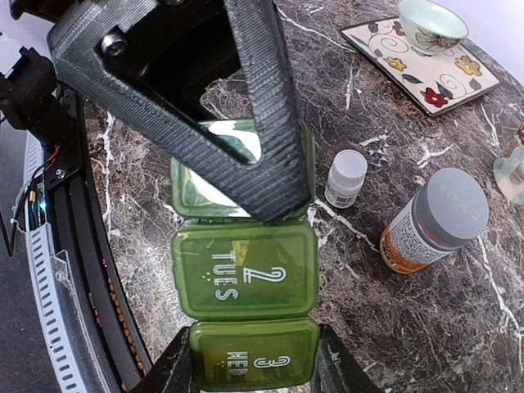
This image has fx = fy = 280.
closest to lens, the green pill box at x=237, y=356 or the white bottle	The green pill box.
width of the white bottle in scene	3.0 cm.
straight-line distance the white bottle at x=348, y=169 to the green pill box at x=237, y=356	17.9 cm.
